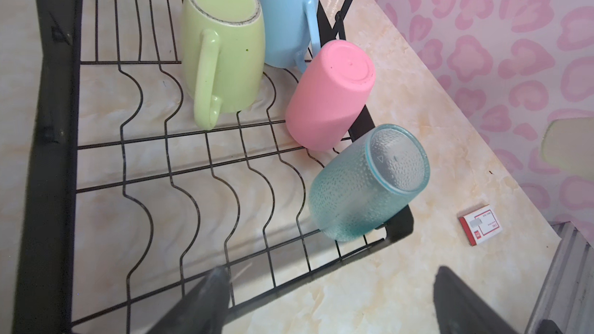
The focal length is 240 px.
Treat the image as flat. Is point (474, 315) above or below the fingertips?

Below.

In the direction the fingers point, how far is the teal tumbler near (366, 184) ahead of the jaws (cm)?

~9 centimetres.

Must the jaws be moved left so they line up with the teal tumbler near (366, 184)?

No.

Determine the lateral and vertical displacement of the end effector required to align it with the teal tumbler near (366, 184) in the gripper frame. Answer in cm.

3 centimetres right, then 2 centimetres down.

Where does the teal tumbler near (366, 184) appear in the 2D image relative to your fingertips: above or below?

Above.

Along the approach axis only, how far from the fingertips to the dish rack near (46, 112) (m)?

~0.10 metres.

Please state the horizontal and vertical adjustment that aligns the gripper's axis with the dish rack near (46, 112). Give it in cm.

20 centimetres left, then 3 centimetres up.

